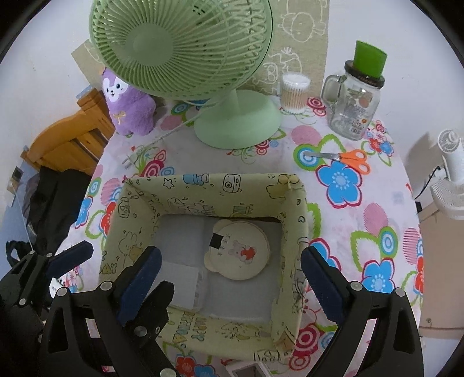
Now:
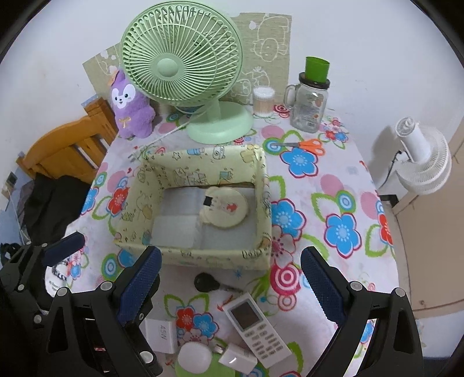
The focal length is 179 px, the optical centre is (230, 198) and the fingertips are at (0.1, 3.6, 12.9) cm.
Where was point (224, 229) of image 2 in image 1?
[236, 281]
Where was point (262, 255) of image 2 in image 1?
[280, 361]
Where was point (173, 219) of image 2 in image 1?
[170, 265]
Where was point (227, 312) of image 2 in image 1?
[231, 373]
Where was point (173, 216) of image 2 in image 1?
[168, 263]
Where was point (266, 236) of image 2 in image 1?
[289, 336]
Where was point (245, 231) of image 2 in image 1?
[263, 286]
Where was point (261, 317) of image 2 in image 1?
out of view
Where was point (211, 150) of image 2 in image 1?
[221, 179]
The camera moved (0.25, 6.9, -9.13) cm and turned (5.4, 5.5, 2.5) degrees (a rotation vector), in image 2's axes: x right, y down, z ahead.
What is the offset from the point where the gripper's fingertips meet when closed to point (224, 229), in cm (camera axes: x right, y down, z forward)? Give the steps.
Match in image 1: (236, 281)
Lens distortion: too large to triangulate
Estimated depth ≈ 28.1 cm
Right of the camera = (x − centre x) × depth ÷ focal length = (224 − 230) × 28.1 ÷ 179 = -0.9 cm
Down from the camera = (y − centre y) × depth ÷ focal length = (229 − 198) × 28.1 ÷ 179 = 4.9 cm
From the fingertips = (right, down, depth) − fingertips = (-0.9, 4.9, 28.1) − (0.1, 3.6, 12.9) = (-1.0, 1.3, 15.2) cm
Would the fingertips close on that exact spot? no
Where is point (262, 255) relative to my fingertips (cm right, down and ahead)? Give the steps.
Match in image 1: (280, 361)
Lens distortion: too large to triangulate
Estimated depth ≈ 17.1 cm
Right of the camera ≈ 3.2 cm
Down from the camera ≈ 5.7 cm
From the fingertips = (right, down, depth) − fingertips = (3.2, 5.7, 17.1) − (0.1, 3.6, 12.9) = (3.1, 2.1, 4.2) cm
Would the fingertips close on that exact spot? no
